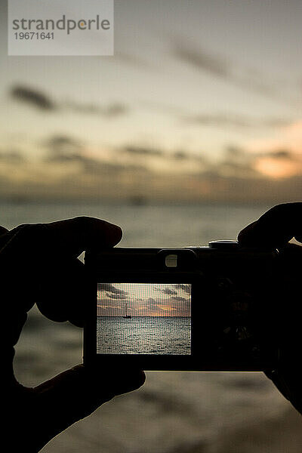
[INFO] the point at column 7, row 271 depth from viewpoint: 32.5 cm
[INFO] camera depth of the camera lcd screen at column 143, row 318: 36.2 cm
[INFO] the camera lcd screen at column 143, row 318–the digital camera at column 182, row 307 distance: 2.1 cm
